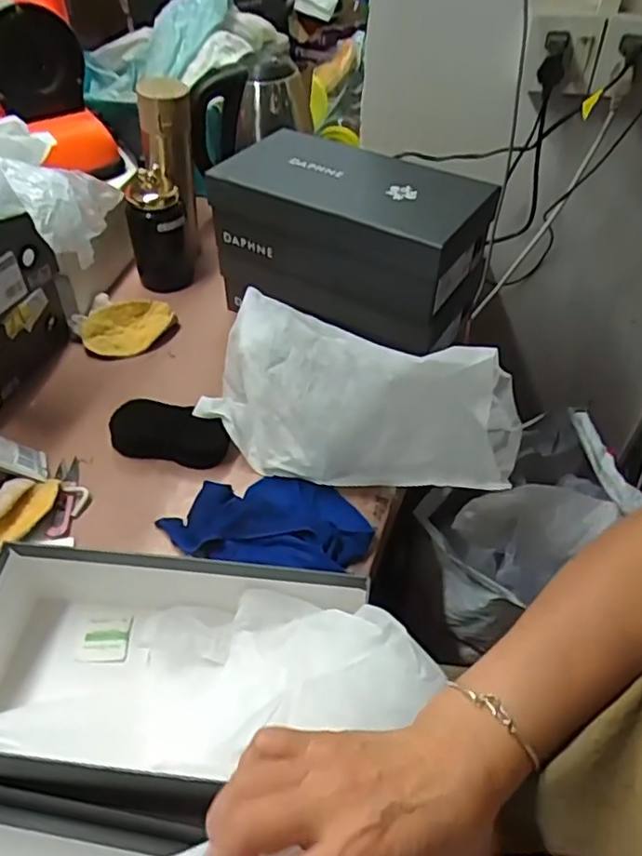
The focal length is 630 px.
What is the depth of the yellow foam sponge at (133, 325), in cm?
81.4
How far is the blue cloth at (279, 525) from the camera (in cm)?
62.1
